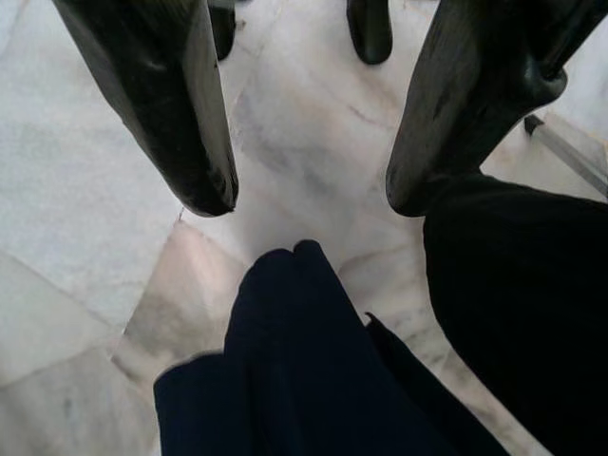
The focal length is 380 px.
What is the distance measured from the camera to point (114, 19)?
0.310 feet

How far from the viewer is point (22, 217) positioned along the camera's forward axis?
0.580 meters

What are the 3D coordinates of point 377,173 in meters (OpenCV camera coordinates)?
(0.130, -0.112, 0.676)

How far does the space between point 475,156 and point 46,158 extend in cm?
66.6

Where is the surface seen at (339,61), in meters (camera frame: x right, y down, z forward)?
(0.057, -0.289, 0.620)

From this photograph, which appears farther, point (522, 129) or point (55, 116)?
point (522, 129)

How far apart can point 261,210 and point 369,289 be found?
0.835ft

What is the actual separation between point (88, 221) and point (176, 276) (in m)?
0.163

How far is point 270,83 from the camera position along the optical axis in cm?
60.7

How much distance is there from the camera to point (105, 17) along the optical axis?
3.33 inches

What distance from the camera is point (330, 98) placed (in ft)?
2.066

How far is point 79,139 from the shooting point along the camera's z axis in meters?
0.575

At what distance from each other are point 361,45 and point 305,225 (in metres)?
0.315

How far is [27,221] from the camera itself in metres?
0.583

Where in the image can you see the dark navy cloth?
(323,379)

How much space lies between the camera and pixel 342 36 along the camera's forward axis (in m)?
0.613
